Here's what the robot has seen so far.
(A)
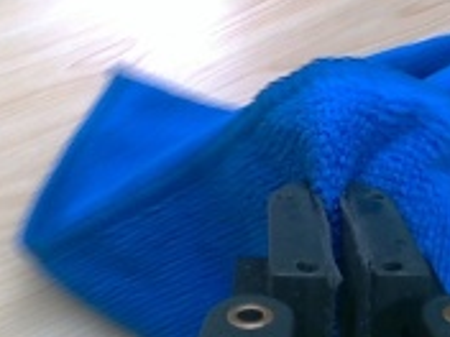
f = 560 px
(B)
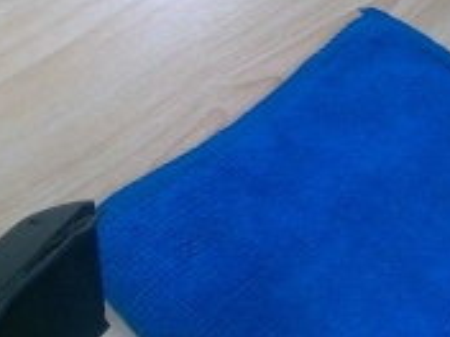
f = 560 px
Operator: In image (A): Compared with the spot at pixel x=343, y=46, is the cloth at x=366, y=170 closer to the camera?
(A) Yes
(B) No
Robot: (A)
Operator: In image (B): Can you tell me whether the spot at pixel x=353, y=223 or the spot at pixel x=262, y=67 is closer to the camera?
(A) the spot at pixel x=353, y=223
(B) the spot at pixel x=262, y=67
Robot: (A)
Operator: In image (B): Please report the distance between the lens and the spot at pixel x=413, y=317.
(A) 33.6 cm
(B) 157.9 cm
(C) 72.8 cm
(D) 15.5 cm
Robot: (D)
